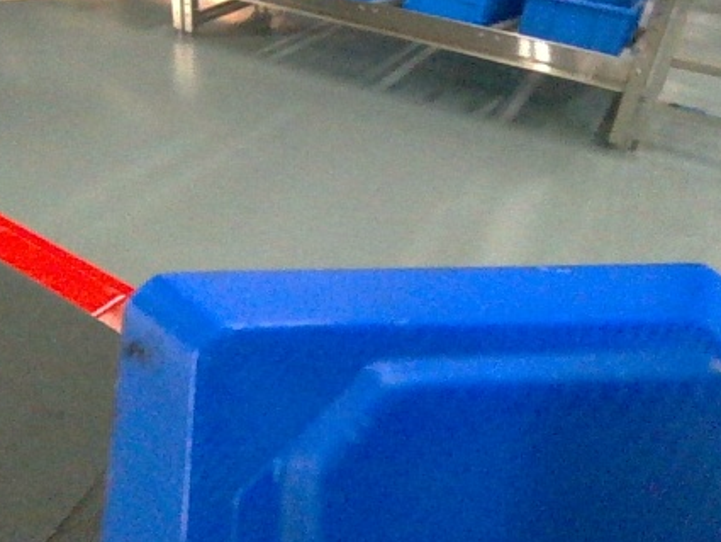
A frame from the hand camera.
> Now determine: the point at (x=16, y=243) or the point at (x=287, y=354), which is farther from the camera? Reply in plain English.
As for the point at (x=16, y=243) and the point at (x=287, y=354), the farther away is the point at (x=16, y=243).
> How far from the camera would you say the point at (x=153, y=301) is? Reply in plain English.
The distance from the camera to the point at (x=153, y=301) is 3.1 inches.
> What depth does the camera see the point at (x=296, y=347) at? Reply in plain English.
The z-distance from the camera to the point at (x=296, y=347) is 2.8 inches.
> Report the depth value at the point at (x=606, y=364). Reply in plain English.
From the lens, the point at (x=606, y=364) is about 2.4 inches away.
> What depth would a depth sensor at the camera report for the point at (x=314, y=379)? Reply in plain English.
The point at (x=314, y=379) has a depth from the camera of 2.9 inches.
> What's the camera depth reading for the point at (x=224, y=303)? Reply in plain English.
Measured from the camera, the point at (x=224, y=303) is 3.0 inches away.
